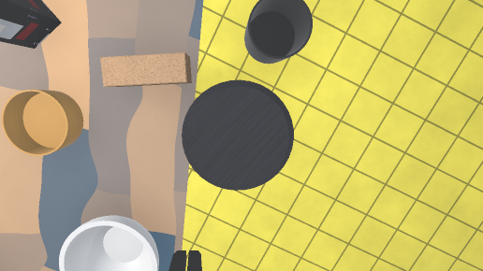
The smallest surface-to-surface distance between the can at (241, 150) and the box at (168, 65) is 1.9 cm.
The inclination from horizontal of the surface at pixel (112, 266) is 46 degrees.
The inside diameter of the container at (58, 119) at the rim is 5.9 cm.
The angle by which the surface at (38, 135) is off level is 1 degree.
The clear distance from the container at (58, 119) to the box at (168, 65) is 4.5 cm.
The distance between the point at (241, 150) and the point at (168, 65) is 11.1 cm.
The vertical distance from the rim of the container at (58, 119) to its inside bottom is 2.5 cm.
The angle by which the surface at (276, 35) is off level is 0 degrees.
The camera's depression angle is 80 degrees.
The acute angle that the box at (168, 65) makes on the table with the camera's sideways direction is 2 degrees.
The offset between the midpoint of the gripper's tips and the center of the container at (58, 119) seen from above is 16.5 cm.
